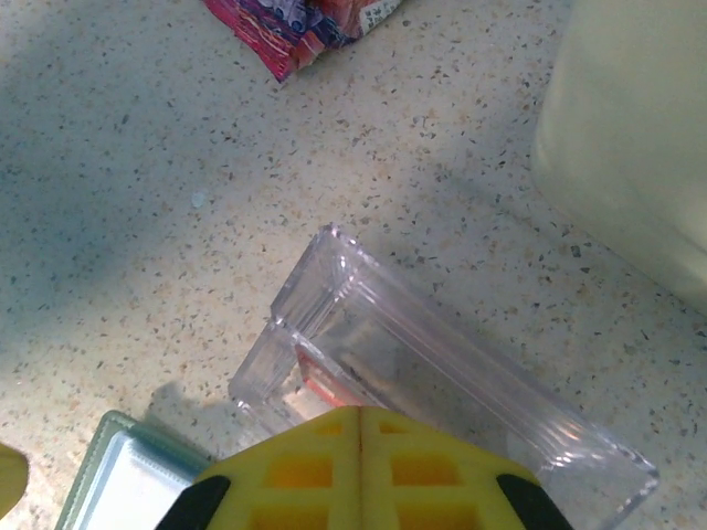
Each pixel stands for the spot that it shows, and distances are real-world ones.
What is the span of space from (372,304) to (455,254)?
3.9cm

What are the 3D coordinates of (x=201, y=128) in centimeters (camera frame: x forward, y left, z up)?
(20.9, 7.5, 6.9)

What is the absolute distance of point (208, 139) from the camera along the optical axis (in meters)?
0.208

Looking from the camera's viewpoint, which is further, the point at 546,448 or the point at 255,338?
the point at 255,338

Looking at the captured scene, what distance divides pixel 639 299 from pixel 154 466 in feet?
0.671

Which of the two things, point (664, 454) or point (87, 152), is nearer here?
point (664, 454)

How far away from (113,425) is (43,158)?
14.9 cm

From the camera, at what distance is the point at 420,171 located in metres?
0.181

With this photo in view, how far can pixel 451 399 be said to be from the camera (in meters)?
0.168

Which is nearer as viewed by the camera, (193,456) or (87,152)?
(193,456)

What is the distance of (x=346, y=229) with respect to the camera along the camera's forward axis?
18.7 centimetres

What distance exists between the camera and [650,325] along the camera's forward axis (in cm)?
15.5

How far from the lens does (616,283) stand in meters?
0.159

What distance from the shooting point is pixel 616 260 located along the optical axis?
160 millimetres

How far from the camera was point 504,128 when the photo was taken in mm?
174

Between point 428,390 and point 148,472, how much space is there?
0.124m

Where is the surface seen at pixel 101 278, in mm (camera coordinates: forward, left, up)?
(215, 127, -5)
